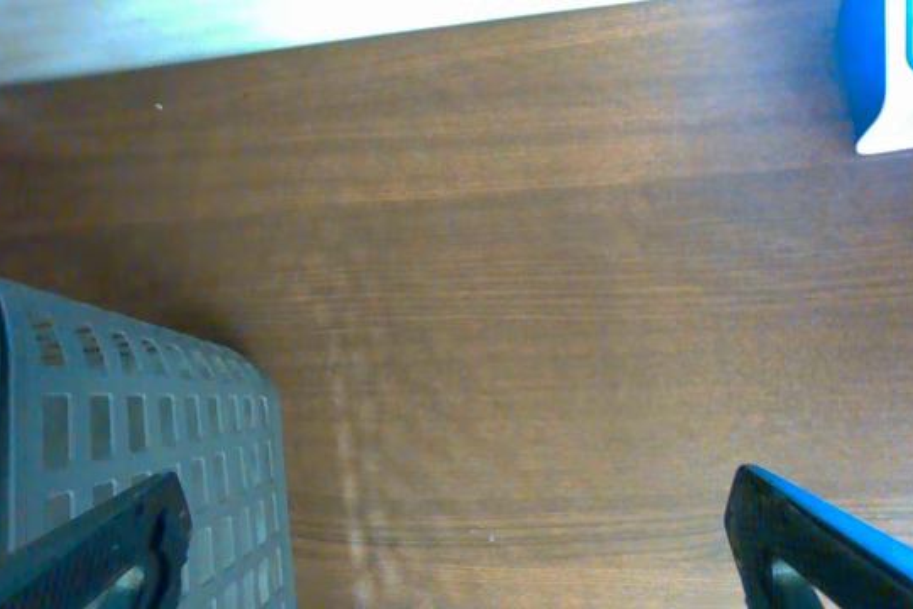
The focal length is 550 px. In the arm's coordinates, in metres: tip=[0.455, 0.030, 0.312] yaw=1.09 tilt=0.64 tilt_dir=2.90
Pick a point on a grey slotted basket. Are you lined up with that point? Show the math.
Grey slotted basket: at (134, 400)
Spot straight below the gripper: (532, 421)
Gap right in the picture ~ -0.177 m
Gap up in the picture ~ 0.014 m
Picture right, in the arm's axes = (cos(yaw), sin(yaw)) = (cos(1.09), sin(1.09)) = (0.462, 0.887)
Picture up, in the arm's axes = (-sin(yaw), cos(yaw)) = (-0.887, 0.462)
Move = gap right * picture right + gap up * picture up = -0.177 * (0.462, 0.887) + 0.014 * (-0.887, 0.462) = (-0.094, -0.151) m
Goal = tip + move = (0.455, 0.030) + (-0.094, -0.151) = (0.361, -0.121) m
Length of the move = sqrt((-0.094)**2 + (-0.151)**2) = 0.178 m
Lined up (within 0.02 m)? 0.178 >= 0.02, so no
